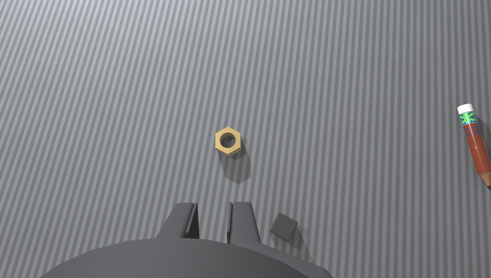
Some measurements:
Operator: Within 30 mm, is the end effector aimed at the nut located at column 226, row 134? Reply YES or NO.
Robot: NO
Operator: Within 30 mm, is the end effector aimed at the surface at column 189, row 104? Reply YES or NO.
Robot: NO
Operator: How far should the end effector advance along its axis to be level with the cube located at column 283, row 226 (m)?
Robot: Roughly 0.244 m ahead of the tips.
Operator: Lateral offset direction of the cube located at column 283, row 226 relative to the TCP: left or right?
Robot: Hmm, right.
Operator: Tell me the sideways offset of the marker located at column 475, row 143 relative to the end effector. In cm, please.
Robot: Close to 29.9 cm right.
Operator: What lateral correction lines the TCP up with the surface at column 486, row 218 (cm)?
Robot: 30.5 cm right or so.
